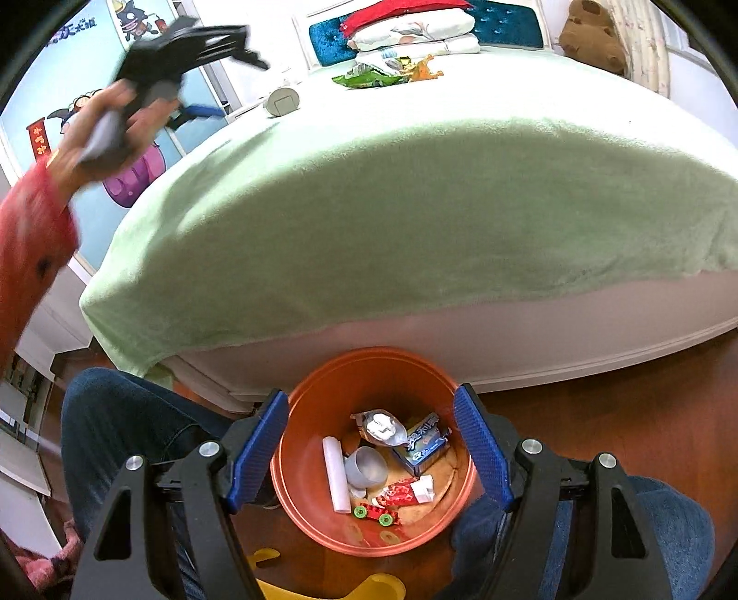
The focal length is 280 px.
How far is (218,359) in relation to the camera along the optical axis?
42.2cm

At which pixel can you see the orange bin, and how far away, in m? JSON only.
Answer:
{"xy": [304, 484], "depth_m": 0.323}

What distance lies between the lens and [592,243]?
17.3 centimetres

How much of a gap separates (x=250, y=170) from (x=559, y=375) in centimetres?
52.9

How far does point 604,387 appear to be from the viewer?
0.456 m

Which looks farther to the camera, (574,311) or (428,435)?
(428,435)

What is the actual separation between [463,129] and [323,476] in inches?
17.58

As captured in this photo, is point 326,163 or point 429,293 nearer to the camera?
point 326,163

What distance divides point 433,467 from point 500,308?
0.833 feet

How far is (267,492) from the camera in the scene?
1.456 feet

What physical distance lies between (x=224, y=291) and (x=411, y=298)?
179 millimetres

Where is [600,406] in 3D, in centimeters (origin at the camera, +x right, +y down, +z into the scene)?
(48.7, 18.1, 43.9)

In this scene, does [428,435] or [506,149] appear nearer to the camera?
[506,149]

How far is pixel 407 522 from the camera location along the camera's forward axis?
328 mm

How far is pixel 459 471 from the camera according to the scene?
1.177ft

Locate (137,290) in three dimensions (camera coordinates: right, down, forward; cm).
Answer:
(-27.2, -3.6, 24.4)

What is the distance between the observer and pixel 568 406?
1.528ft

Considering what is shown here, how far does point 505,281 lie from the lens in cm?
22.3
